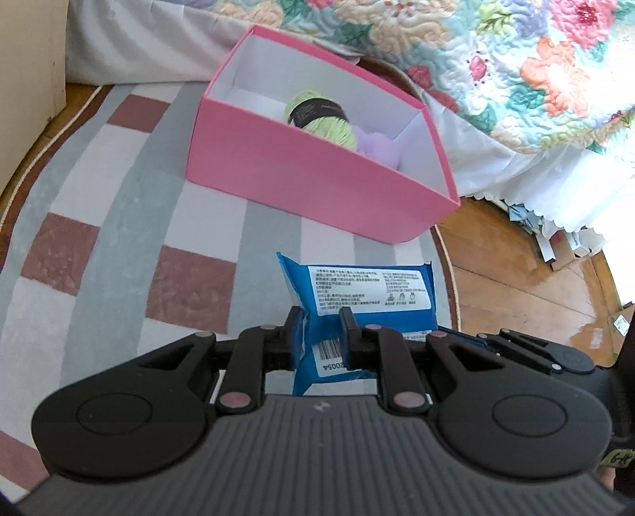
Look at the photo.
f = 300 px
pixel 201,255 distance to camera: 253 mm
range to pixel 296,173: 273 mm
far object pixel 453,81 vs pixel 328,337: pixel 453,81
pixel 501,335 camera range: 188 mm
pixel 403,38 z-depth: 331 mm
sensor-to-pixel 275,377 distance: 230 mm
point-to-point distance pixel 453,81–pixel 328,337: 413 mm
